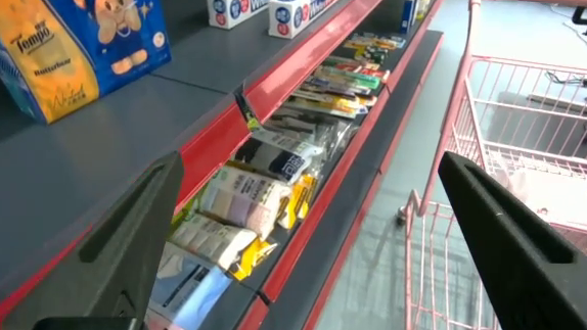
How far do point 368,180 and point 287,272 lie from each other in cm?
73.2

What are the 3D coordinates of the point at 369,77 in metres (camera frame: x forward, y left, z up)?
(1.170, -0.257, 0.298)

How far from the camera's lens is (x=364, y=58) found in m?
1.31

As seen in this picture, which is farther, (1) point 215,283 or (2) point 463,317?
(2) point 463,317

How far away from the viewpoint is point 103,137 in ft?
0.95

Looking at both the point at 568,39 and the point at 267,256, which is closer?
the point at 267,256

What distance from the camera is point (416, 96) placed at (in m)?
1.78

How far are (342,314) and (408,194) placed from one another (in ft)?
2.06

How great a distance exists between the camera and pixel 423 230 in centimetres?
129.0

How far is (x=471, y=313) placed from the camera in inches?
43.09

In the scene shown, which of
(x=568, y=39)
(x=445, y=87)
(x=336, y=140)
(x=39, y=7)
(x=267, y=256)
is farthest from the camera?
(x=568, y=39)

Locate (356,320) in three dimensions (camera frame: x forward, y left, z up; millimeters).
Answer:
(1060, -198, -496)

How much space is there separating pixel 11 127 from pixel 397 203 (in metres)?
1.32

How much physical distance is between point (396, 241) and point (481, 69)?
56.89 inches

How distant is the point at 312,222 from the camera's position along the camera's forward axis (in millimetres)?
760

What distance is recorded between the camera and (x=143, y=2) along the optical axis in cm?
34.6

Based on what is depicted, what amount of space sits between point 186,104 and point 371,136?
4.145ft

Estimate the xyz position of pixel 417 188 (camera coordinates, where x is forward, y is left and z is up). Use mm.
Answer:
(1494, -543, -107)

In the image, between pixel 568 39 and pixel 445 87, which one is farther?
pixel 568 39

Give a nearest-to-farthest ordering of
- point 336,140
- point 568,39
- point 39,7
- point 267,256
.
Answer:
point 39,7
point 267,256
point 336,140
point 568,39

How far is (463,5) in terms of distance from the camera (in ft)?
10.57

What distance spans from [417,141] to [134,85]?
1.58m

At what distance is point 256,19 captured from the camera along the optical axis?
19.74 inches
